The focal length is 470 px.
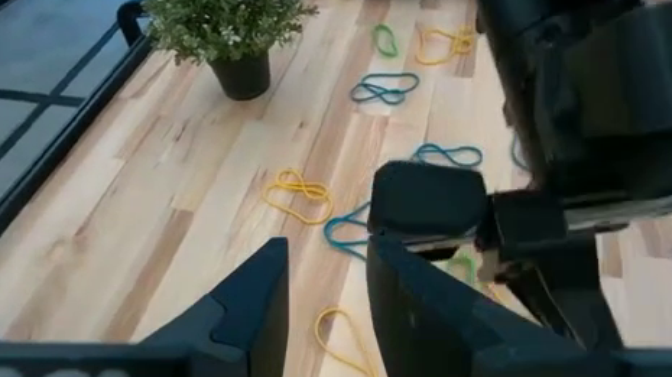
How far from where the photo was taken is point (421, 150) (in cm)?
52.3

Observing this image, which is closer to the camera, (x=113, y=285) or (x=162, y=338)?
(x=162, y=338)

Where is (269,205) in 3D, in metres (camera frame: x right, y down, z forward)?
(-0.072, 0.018, 0.494)

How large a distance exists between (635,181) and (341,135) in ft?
1.301

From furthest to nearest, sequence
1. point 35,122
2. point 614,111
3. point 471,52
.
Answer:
point 35,122
point 471,52
point 614,111

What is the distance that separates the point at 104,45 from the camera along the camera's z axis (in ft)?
7.745

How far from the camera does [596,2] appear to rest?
192 mm

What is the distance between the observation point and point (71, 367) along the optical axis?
0.034 metres

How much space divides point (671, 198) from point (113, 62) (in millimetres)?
2498

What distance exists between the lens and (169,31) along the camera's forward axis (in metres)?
0.495

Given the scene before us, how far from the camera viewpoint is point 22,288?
0.455 m

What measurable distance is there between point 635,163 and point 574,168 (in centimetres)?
1.9

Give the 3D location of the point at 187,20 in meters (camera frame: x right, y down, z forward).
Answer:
(-0.161, -0.182, 0.488)

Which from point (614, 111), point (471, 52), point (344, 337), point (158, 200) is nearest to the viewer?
point (614, 111)

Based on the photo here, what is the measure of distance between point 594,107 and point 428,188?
0.059m

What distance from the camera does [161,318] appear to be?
0.421 meters

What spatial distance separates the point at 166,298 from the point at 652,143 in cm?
39.7

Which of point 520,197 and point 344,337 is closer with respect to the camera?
point 520,197

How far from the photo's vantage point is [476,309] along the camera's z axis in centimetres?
7.3

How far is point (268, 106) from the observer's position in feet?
1.966

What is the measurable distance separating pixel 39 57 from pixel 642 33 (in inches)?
113.44

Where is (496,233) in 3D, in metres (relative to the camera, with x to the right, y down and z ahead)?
(0.057, 0.016, 0.174)

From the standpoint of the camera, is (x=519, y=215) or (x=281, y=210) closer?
(x=519, y=215)
